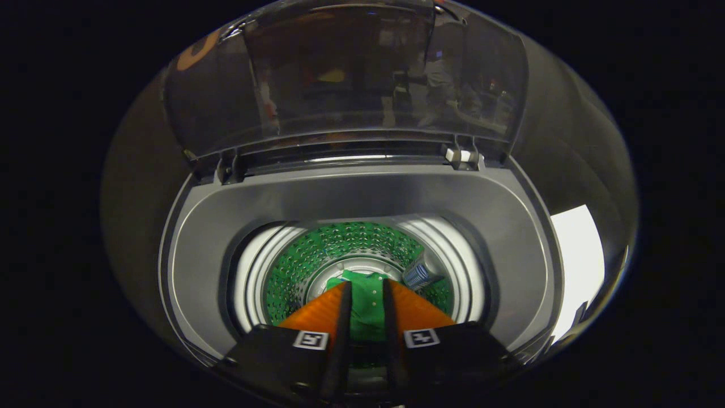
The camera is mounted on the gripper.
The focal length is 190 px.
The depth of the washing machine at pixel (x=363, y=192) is 135 mm.
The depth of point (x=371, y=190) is 134 mm.
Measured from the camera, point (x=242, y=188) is 116 mm away.
